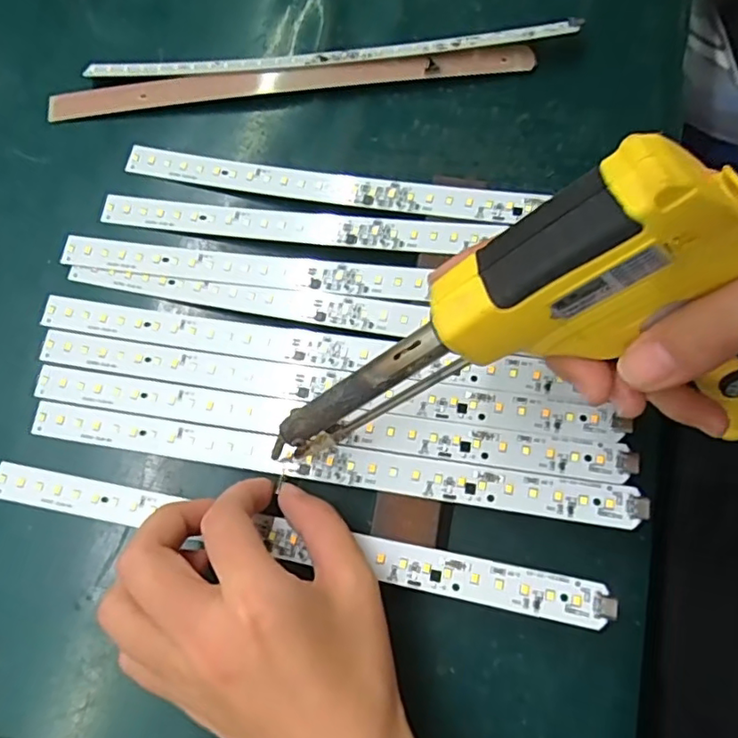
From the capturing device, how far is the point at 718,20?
0.778 meters

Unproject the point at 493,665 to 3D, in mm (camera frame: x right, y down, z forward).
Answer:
(53, 130, 268)

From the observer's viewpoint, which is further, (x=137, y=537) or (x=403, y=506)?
(x=403, y=506)

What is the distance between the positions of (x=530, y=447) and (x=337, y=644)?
0.116m

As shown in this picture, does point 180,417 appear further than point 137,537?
Yes

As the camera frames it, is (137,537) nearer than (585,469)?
Yes

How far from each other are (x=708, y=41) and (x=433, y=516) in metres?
0.812

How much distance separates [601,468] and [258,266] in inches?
7.42

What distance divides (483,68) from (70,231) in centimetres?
25.3

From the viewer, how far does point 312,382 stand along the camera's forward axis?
28.5 centimetres

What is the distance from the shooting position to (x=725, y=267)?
0.176 m

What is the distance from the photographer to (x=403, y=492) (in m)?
0.268

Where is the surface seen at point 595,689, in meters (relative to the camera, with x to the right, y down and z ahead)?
(0.096, 0.138, 0.267)

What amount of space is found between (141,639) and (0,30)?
38.6 centimetres

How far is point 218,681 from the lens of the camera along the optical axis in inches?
7.97

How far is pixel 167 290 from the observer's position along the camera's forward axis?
1.000 ft

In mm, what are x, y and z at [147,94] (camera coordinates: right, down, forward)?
(-132, -162, 333)

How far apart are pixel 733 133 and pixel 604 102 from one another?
22.00 inches

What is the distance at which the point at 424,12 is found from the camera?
35.4cm

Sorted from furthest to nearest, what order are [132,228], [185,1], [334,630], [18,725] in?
[185,1] → [132,228] → [18,725] → [334,630]

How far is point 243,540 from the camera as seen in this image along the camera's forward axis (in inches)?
8.68

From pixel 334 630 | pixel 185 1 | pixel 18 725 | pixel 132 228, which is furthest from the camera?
pixel 185 1

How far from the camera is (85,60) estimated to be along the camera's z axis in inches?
13.48
